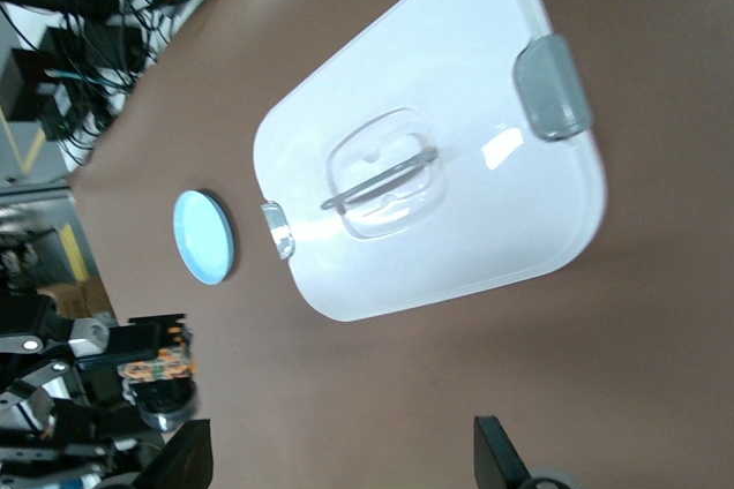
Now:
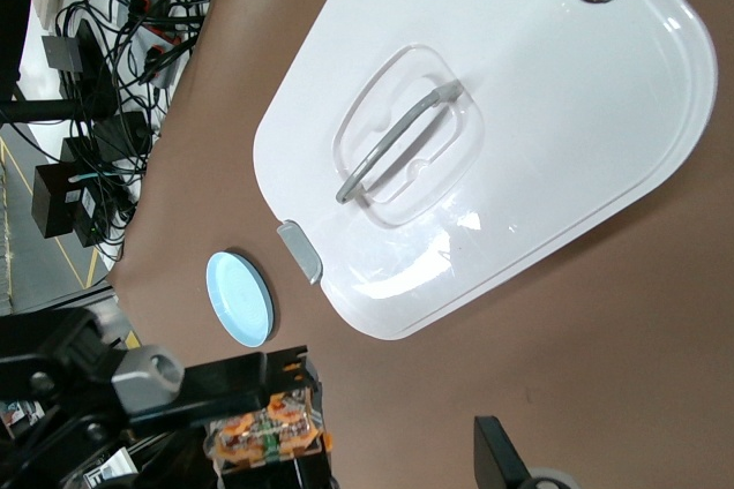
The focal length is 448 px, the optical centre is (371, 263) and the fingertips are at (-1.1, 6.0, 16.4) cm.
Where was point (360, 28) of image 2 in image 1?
[371, 77]
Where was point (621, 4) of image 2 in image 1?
[556, 146]
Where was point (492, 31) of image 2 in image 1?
[469, 125]
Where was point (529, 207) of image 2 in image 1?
[464, 257]
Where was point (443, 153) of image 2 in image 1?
[412, 197]
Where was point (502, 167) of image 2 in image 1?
[452, 223]
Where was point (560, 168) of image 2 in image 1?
[491, 239]
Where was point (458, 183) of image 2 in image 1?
[418, 223]
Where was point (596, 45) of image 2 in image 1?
[533, 165]
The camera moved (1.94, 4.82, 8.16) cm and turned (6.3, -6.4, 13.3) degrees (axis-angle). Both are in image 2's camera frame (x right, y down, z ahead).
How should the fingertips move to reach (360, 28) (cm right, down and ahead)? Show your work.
Match in image 1: (371, 77)
Lens distortion: small
With the camera's turn undone = (371, 77) rotated by (-6.3, 6.4, -13.3) degrees = (384, 131)
Shift in y = 131 - 28 = 103 px
Pixels from centre = 131 - 263 = -132 px
Depth = (focal length * move down - pixels from centre * move ahead) / shift = (448 * 4.82 - (-132) * 8.16) / 103 = (2159.36 - (-1077.12)) / 103 = 3236.48 / 103 = 31.4 cm
Right of the camera ≈ -0.8 cm
Down from the camera ≈ -16.6 cm
From the fingertips = (right, down, depth) - fingertips = (-0.8, -16.6, 31.4) - (-1.1, 6.0, 16.4) = (0.3, -22.6, 15.0) cm
Would the fingertips close on that exact spot? no
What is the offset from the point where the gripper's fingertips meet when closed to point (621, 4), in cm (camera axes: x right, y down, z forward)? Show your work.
Match in image 1: (556, 146)
Lens distortion: small
With the camera's turn undone = (556, 146) rotated by (-6.3, 6.4, -13.3) degrees = (583, 147)
Shift in y = 147 - 4 = 143 px
Pixels from centre = 147 - 263 = -116 px
Depth = (focal length * move down - pixels from centre * move ahead) / shift = (448 * 4.82 - (-116) * 8.16) / 143 = (2159.36 - (-946.56)) / 143 = 3105.92 / 143 = 21.7 cm
Right of the camera ≈ 12.2 cm
Down from the camera ≈ -12.8 cm
From the fingertips = (right, down, depth) - fingertips = (12.2, -12.8, 21.7) - (-1.1, 6.0, 16.4) = (13.3, -18.8, 5.3) cm
Would the fingertips close on that exact spot? no
